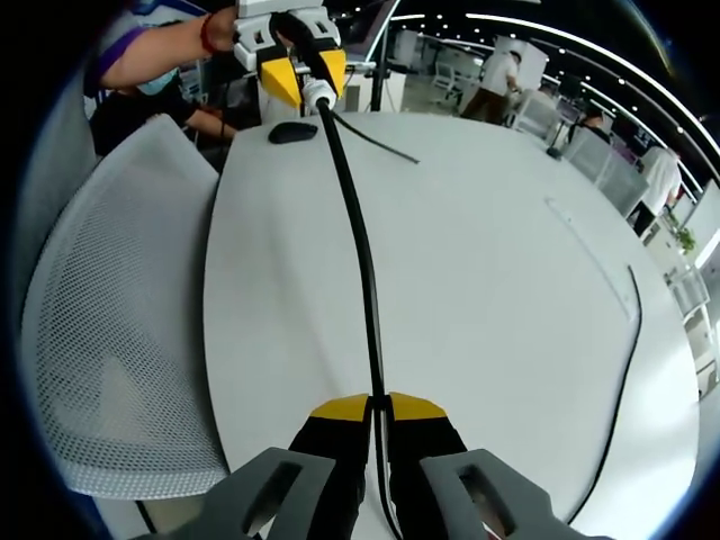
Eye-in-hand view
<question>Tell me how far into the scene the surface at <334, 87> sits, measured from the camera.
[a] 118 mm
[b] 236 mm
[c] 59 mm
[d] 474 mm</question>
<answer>[a]</answer>
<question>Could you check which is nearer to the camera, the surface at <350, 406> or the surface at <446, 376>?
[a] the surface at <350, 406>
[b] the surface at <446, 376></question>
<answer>[a]</answer>
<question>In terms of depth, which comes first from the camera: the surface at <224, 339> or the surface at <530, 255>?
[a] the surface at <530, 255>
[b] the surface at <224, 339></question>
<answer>[b]</answer>
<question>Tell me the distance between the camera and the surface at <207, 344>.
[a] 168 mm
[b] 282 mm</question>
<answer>[a]</answer>
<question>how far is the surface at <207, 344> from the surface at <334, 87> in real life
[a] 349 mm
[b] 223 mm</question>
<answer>[b]</answer>
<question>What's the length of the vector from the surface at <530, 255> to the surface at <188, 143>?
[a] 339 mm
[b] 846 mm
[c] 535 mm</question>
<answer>[c]</answer>
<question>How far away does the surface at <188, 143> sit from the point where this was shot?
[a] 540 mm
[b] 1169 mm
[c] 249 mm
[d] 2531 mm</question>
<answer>[c]</answer>
